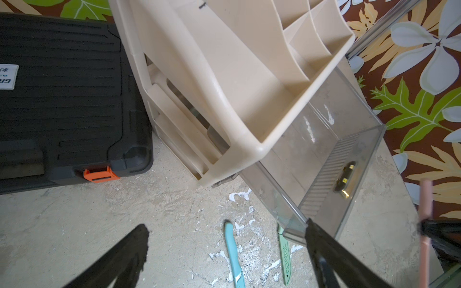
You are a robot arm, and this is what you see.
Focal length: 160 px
To line the gripper up with the beige organizer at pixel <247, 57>, it should move 0.019 m to the right and 0.086 m up.
The gripper's remaining advance to be level with the light blue knife at pixel <237, 273> is 0.102 m.
To be level with the beige organizer, the gripper must still advance 0.118 m.
Measured sideways from the fingers, the position of the light blue knife at pixel <237, 273> is 0.017 m to the right.
